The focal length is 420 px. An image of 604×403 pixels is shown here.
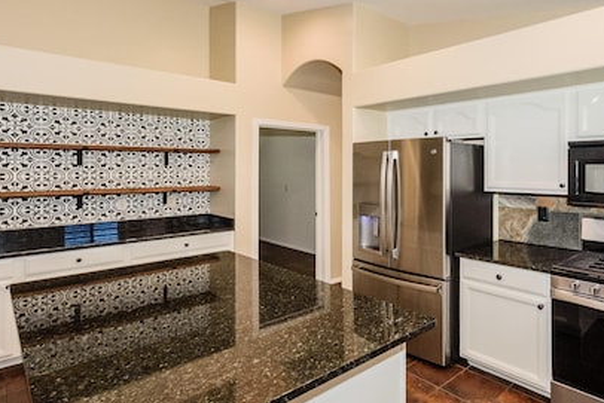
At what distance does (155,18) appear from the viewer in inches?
158

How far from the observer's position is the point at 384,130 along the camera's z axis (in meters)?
3.80

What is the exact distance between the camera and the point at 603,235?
256 cm

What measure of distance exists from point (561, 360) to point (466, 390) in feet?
2.18

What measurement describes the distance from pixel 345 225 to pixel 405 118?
3.58 feet

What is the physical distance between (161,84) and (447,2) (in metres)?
2.48

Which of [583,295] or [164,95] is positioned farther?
[164,95]

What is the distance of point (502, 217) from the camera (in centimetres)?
320

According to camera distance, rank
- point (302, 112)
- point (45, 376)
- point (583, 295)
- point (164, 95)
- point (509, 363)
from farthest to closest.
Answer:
point (302, 112) > point (164, 95) > point (509, 363) > point (583, 295) > point (45, 376)

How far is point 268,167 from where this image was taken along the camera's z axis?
25.2 ft

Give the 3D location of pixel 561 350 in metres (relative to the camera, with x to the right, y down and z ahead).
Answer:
(1.51, 0.87, 2.32)

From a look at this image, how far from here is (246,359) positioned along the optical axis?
1345 mm

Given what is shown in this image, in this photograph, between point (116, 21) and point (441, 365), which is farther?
point (116, 21)

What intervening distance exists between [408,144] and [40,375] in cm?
244

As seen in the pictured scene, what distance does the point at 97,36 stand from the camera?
3771mm

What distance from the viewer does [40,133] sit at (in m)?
3.74

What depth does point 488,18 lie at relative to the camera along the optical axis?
3263 millimetres

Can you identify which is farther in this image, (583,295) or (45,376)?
(583,295)

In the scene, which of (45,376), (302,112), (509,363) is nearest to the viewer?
(45,376)

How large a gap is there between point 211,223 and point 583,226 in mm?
3162

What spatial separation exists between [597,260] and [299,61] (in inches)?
119

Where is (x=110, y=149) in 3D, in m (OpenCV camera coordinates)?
(-1.64, -0.48, 3.93)

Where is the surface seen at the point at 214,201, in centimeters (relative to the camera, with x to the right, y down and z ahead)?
(-85, -2, 447)
